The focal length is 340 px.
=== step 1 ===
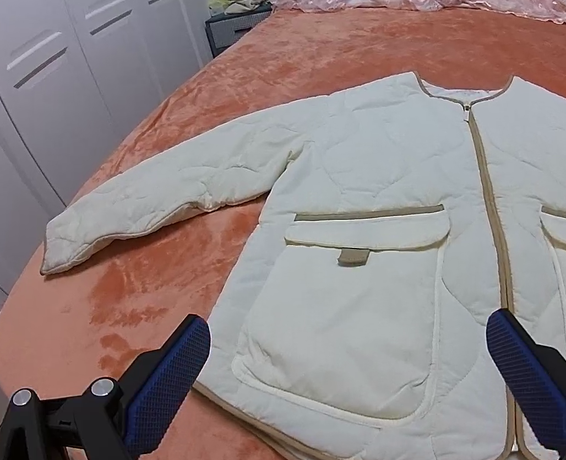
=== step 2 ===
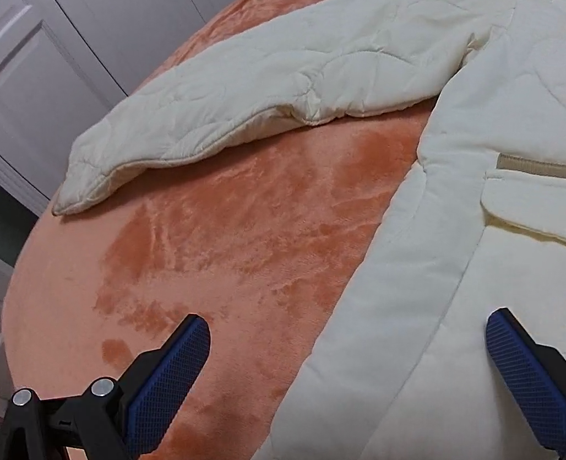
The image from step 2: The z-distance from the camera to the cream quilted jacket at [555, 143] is 12 cm.
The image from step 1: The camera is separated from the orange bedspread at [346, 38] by 82 cm.
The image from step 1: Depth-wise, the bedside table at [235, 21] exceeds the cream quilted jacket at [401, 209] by 126 cm.
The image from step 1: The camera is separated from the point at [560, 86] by 47 cm.
